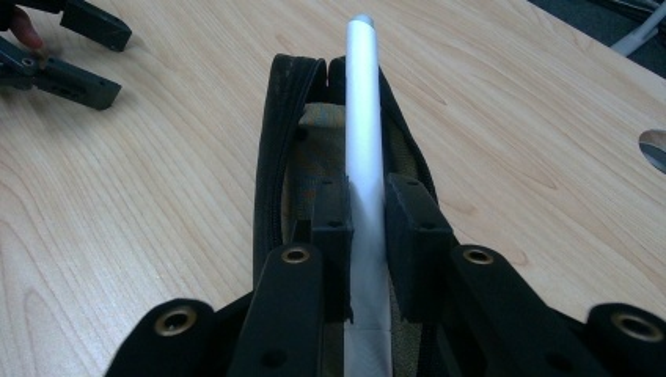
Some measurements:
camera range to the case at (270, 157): 14.3 centimeters
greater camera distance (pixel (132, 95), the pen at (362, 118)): Pixel (132, 95)
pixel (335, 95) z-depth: 21.8 centimeters
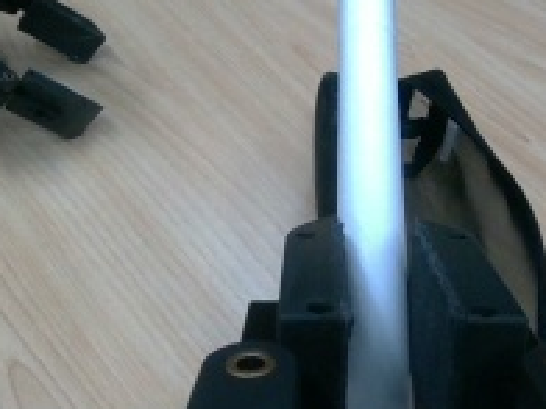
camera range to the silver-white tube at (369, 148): 12.0 centimeters
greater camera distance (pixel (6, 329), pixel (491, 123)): Pixel (491, 123)
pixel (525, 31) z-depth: 41.0 centimeters
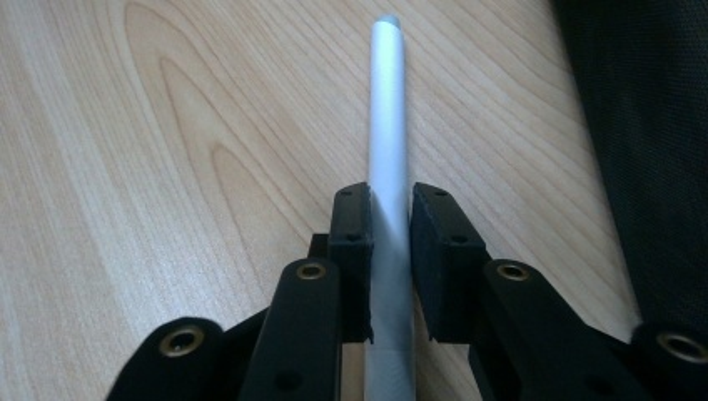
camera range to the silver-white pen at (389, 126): 11.4 centimeters
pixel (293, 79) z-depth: 13.9 centimeters
